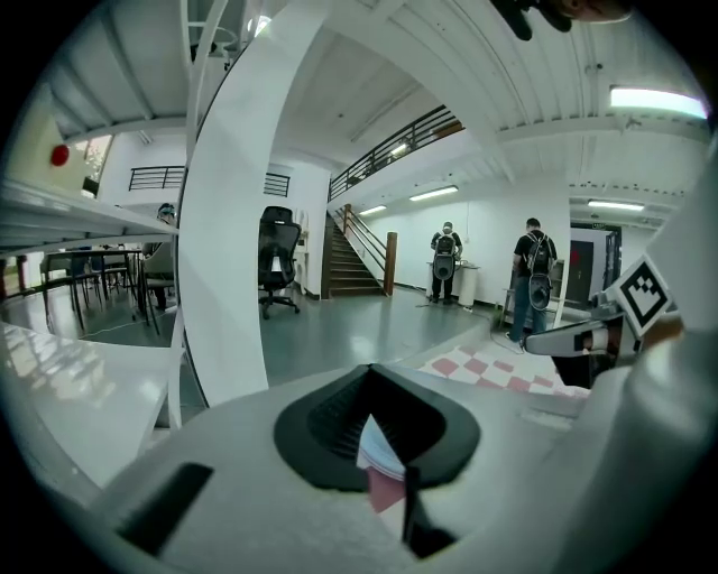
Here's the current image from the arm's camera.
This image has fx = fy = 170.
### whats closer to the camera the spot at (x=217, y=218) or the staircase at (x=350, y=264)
The spot at (x=217, y=218) sits closer.

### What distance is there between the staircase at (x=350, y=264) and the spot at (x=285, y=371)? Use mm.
About 3025 mm apart.

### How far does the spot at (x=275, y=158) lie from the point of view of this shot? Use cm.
Maybe 524.9 cm.

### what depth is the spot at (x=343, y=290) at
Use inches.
The camera is 117.2 in from the spot at (x=343, y=290).

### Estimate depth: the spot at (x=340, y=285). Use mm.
That's 3108 mm.

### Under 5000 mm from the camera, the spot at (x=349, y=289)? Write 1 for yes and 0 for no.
1

